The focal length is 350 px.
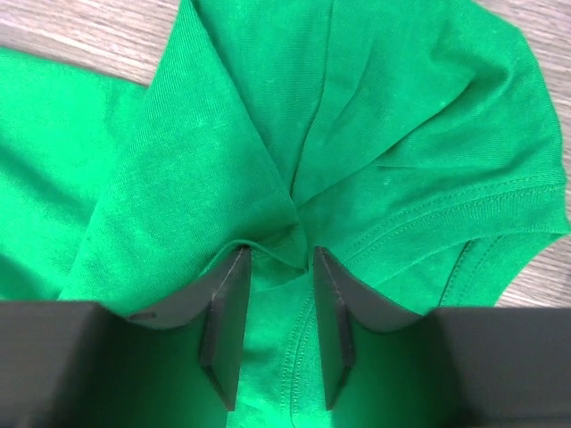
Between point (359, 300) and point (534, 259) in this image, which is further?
point (534, 259)

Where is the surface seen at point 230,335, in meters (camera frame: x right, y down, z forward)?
(-0.015, 0.032, 0.093)

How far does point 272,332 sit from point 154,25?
147 millimetres

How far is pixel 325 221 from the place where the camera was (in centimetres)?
15.4

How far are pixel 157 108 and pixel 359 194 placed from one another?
0.284 feet

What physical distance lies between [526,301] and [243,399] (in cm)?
14.8

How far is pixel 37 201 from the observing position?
6.06 inches

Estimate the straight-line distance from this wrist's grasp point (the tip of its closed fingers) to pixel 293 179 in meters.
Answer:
0.033

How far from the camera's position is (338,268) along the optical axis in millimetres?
115

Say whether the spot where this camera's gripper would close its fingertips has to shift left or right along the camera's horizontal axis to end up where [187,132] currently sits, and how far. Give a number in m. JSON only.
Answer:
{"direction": "left", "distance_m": 0.032}

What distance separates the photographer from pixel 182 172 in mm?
127

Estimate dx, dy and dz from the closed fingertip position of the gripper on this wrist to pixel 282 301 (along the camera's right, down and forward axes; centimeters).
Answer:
(0.1, 2.4, 1.7)

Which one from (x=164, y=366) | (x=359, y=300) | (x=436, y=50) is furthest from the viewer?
(x=436, y=50)

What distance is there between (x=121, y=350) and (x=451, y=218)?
14.1cm

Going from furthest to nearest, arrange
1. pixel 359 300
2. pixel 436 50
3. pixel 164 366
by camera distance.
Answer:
pixel 436 50 → pixel 359 300 → pixel 164 366

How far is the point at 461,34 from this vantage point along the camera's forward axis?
123 mm

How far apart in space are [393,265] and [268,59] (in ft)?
0.335

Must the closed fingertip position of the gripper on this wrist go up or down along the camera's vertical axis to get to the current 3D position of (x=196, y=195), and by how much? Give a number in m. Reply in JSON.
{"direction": "up", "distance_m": 0.025}

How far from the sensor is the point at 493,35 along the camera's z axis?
0.124m

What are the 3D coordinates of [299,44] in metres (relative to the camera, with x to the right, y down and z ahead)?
(0.005, -0.061, 0.126)

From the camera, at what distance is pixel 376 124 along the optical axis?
0.133 metres

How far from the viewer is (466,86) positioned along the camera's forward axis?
0.130m

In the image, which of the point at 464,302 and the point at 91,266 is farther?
the point at 464,302

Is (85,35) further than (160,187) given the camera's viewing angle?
Yes

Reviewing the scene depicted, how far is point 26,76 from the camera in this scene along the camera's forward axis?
0.145 m

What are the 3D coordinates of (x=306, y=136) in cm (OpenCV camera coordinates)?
(0.8, -3.0, 13.6)

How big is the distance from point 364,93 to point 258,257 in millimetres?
78
